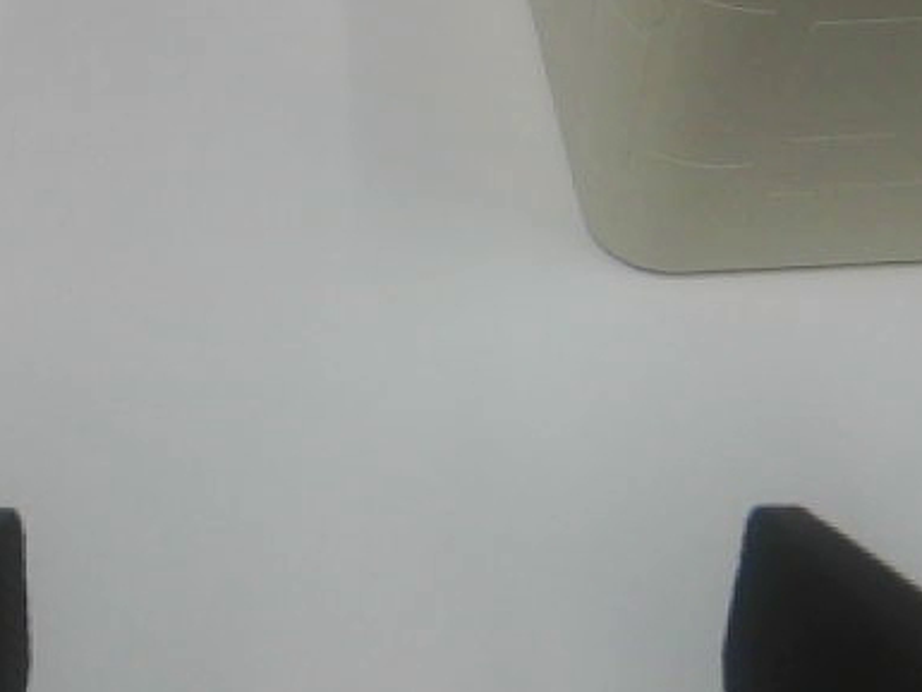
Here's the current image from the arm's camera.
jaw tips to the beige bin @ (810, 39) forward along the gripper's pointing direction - 262 mm
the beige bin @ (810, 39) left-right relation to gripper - Right
